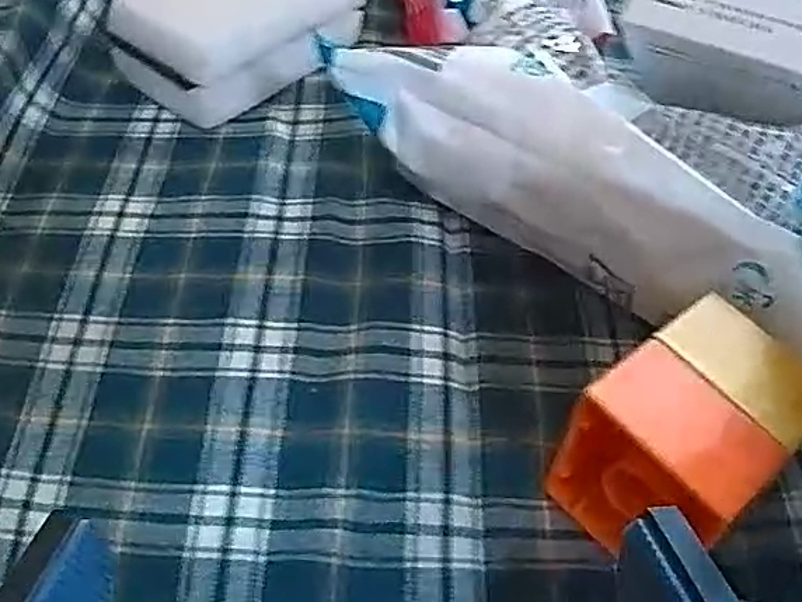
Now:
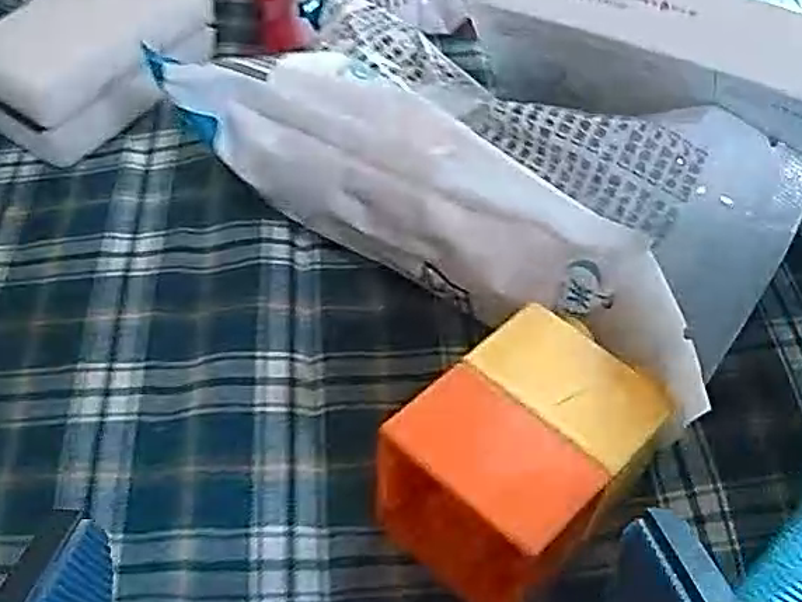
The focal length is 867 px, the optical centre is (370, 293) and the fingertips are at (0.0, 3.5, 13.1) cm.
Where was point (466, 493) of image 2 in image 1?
[664, 461]
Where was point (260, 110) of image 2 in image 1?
[428, 97]
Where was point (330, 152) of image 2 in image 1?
[498, 142]
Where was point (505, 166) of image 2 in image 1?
[675, 167]
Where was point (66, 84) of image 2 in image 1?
[225, 46]
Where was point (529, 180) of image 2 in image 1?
[698, 182]
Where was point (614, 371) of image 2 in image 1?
[784, 363]
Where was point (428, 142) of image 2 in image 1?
[602, 140]
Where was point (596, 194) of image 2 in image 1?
[754, 199]
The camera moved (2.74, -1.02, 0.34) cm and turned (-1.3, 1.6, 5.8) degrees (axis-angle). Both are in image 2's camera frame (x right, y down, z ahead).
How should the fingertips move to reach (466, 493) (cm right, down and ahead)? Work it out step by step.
Match in image 1: (664, 461)
Lens distortion: too large to triangulate
Depth by eye: about 11.8 cm
Right of the camera = (x - centre x) * depth / focal length = (466 - 370) * 11.8 / 867 = 1.3 cm
Down from the camera = (y - centre y) * depth / focal length = (493 - 293) * 11.8 / 867 = 2.7 cm
From the fingertips = (right, down, depth) - fingertips = (1.3, 2.7, 11.8) - (0.0, 3.5, 13.1) = (1.3, -0.8, -1.3) cm
Between the fingers? maybe
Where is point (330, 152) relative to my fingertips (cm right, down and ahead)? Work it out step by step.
Match in image 1: (498, 142)
Lens distortion: small
With the camera's turn undone = (498, 142) rotated by (1.3, -1.6, -5.8) degrees = (457, 111)
Disparity in x = 457 - 330 = 127 px
Pixels from centre = 457 - 370 = 87 px
Depth = (focal length * move right - pixels from centre * move ahead) / disparity = (867 * 2.74 - 87 * 0.34) / 127 = (2375.58 - 29.58) / 127 = 2346 / 127 = 18.5 cm
Right of the camera = (x - centre x) * depth / focal length = (330 - 370) * 18.5 / 867 = -0.9 cm
Down from the camera = (y - centre y) * depth / focal length = (152 - 293) * 18.5 / 867 = -3.0 cm
From the fingertips = (right, down, depth) - fingertips = (-0.9, -3.0, 18.5) - (0.0, 3.5, 13.1) = (-0.9, -6.5, 5.4) cm
Between the fingers? no
